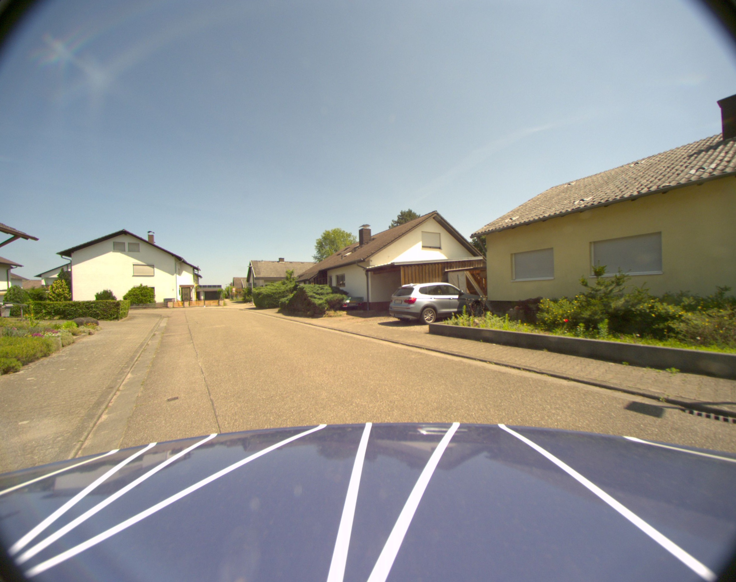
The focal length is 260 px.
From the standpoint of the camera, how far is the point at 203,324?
566 inches

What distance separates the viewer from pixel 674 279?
7.19 meters

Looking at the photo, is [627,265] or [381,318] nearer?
[627,265]

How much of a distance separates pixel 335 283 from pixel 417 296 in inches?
491

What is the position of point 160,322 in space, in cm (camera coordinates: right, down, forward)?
(-1323, 180, 1635)

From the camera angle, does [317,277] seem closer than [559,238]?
No

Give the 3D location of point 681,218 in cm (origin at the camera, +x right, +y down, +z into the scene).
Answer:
(850, -204, 703)

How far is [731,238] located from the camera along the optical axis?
6.37m

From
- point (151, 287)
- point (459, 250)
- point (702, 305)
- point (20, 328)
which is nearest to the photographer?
point (702, 305)

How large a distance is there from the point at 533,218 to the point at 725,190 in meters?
4.61

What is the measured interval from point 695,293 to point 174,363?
1367 cm

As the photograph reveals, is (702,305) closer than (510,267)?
Yes

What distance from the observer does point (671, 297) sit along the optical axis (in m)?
7.26

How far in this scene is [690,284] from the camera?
6.95 metres

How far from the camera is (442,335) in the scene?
8.09 m

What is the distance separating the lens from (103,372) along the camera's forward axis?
5751 mm

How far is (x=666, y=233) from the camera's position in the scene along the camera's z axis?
7274mm

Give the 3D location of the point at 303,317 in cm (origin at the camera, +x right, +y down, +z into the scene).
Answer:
(-411, 149, 1619)

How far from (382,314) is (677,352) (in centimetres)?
1185

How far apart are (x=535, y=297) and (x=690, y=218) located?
4.51 meters

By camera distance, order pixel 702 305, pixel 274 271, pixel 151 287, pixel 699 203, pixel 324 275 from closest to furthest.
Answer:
pixel 702 305 < pixel 699 203 < pixel 324 275 < pixel 151 287 < pixel 274 271

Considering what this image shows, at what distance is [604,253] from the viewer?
862 cm

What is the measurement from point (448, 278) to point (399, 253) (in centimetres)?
406
